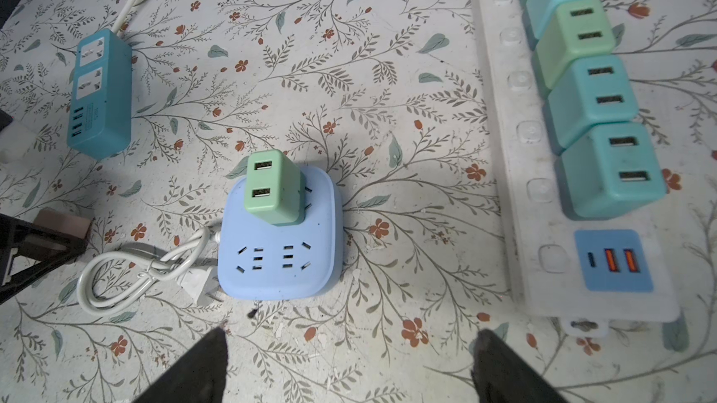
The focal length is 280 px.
If the arm carries something sideways from the green adapter at pixel x=275, y=177 to the white power strip at pixel x=548, y=281, which direction does it move across the picture, left or right?
Answer: right
If a divider were set up midway between the teal power strip at pixel x=99, y=126 and the white power strip at pixel x=548, y=281, which compartment would the white power strip at pixel x=548, y=281 end up in, from the camera's view: left or right?
Answer: right
When the teal power strip at pixel x=99, y=126 is dragged toward the photo's centre, which side of it trails, right or left?
Answer: left
If a tool sits on the right side of the green adapter at pixel x=275, y=177 in the camera's view and pushes it sideways, will the green adapter at pixel x=275, y=177 move away from the gripper?
Answer: yes
Plotting raw top-origin pixel (x, y) centers on a standard y-up chart, which point sits nearer the chart's top, the green adapter at pixel x=275, y=177 or the white power strip at pixel x=548, y=281?
Answer: the white power strip
Scrolling through this picture from its upper end, which of the teal power strip at pixel x=99, y=126 or the white power strip at pixel x=548, y=281 do you come across first?
Answer: the teal power strip
